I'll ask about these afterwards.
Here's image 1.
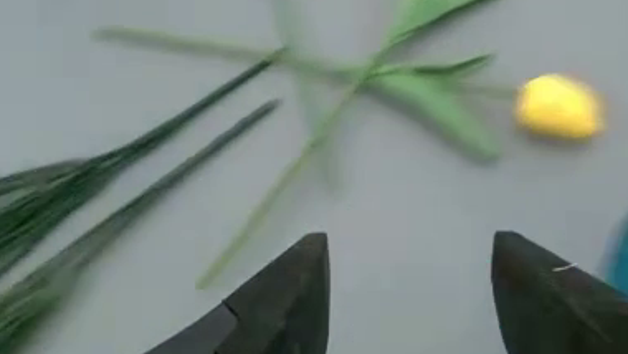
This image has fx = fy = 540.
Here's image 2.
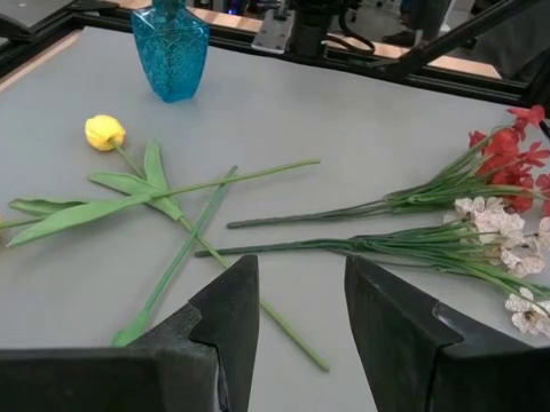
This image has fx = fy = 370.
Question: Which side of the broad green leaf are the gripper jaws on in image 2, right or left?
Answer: right

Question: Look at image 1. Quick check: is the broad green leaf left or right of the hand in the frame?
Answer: right

